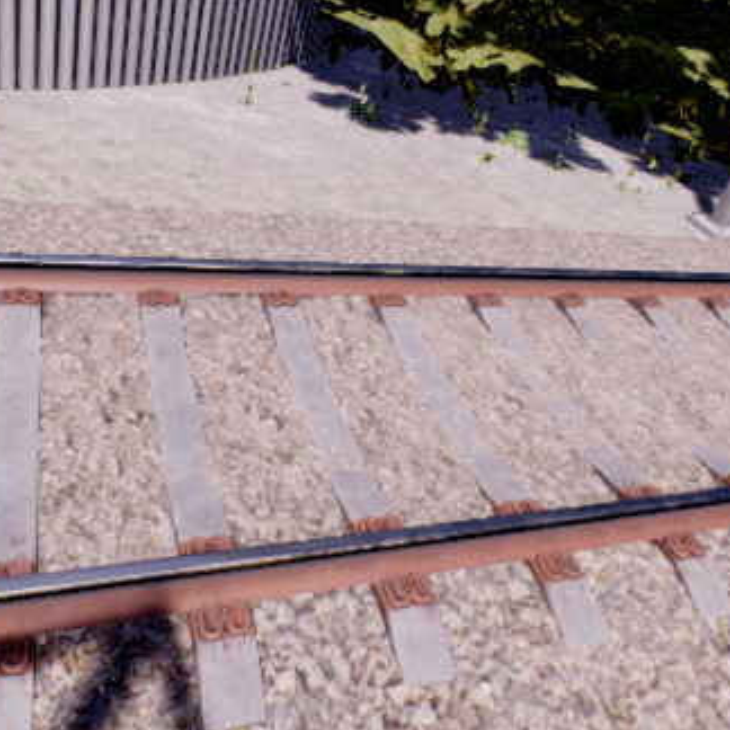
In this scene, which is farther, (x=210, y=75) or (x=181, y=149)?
(x=210, y=75)

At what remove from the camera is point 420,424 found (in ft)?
13.6

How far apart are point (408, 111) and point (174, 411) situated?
6557mm

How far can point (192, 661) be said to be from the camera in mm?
2796

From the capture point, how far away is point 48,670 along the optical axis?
8.61 ft

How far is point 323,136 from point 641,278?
366cm

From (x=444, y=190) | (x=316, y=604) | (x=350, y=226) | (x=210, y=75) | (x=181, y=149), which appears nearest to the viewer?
(x=316, y=604)

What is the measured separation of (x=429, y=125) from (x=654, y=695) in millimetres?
7036

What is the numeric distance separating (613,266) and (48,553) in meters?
5.15

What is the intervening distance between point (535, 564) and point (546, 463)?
2.63 feet

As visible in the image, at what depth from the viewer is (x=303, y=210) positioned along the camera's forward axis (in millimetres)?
6125

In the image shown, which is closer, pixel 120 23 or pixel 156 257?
pixel 156 257

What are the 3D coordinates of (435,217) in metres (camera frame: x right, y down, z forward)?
(0.65, -1.42, 6.69)

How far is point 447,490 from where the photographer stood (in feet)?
12.5

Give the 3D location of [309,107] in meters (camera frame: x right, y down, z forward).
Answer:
(-0.67, -3.11, 8.24)

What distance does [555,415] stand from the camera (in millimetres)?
4533

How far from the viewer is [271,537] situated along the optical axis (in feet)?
10.8

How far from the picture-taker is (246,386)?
158 inches

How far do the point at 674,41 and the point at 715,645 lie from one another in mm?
8896

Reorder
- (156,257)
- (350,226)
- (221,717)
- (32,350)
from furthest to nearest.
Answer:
(350,226)
(156,257)
(32,350)
(221,717)

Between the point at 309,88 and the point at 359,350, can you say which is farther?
the point at 309,88

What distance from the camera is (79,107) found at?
6658mm

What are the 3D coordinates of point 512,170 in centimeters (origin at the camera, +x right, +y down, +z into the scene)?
(170, -230, 822)
